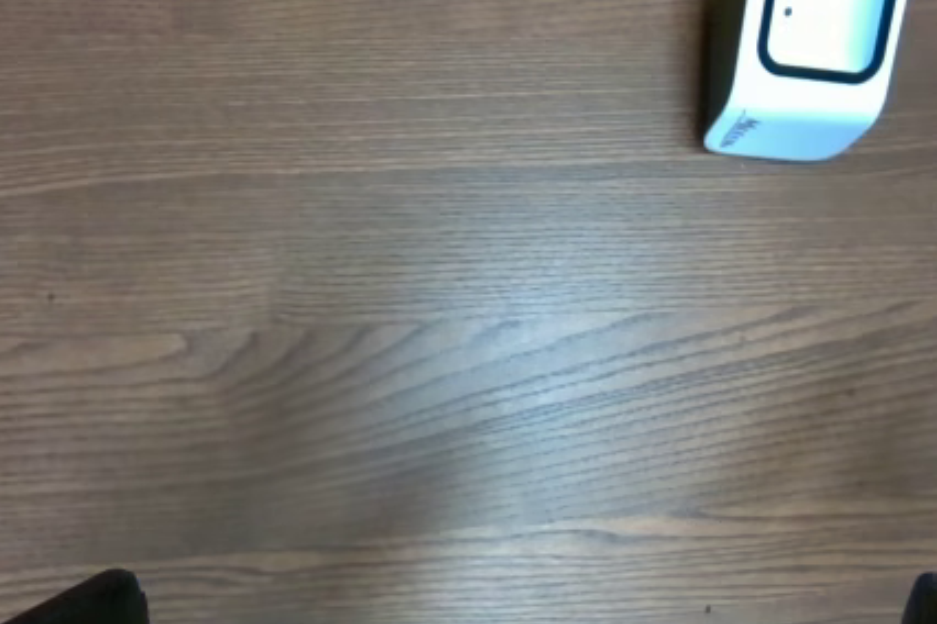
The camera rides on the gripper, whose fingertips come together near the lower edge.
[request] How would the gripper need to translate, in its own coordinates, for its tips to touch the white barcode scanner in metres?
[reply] right: 0.155, up: 0.069, forward: 0.347
